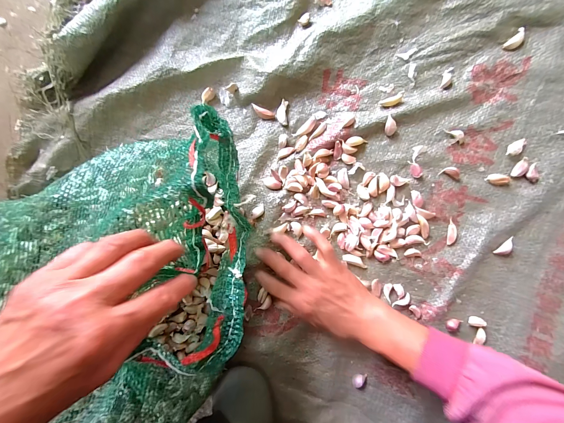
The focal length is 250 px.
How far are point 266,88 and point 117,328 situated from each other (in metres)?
0.308

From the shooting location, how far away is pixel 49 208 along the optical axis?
319mm

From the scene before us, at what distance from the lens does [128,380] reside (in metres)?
0.320

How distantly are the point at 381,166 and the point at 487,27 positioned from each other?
0.654ft

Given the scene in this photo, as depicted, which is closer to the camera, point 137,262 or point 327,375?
point 137,262

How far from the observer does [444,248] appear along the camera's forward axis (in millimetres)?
336

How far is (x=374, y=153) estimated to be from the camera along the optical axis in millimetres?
340

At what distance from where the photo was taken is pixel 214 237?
1.184 feet

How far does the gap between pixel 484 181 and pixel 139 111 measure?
0.483 m

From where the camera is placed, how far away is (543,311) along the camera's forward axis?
31.9 cm

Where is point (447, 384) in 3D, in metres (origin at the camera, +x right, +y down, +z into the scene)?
(0.164, 0.171, 0.251)

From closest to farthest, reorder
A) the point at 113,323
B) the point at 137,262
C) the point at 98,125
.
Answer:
1. the point at 113,323
2. the point at 137,262
3. the point at 98,125

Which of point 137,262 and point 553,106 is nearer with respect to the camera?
point 137,262

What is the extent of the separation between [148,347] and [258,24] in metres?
0.405

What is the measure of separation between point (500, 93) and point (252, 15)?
0.335 meters

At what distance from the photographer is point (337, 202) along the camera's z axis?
0.342m

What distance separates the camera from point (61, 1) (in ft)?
1.181

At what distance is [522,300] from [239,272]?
0.359 meters

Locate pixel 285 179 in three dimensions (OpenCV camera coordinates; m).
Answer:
(0.005, -0.043, 0.349)

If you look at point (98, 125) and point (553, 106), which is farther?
point (98, 125)

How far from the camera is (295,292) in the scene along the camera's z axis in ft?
1.059

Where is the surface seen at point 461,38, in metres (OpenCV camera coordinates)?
(0.220, -0.212, 0.310)

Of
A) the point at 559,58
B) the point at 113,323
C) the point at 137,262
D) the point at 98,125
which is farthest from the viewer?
the point at 98,125
